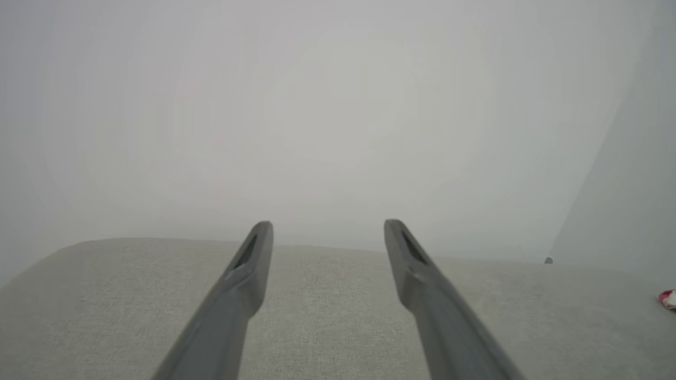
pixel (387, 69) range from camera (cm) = 51.9
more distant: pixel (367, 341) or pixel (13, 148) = pixel (13, 148)
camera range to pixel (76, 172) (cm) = 49.5
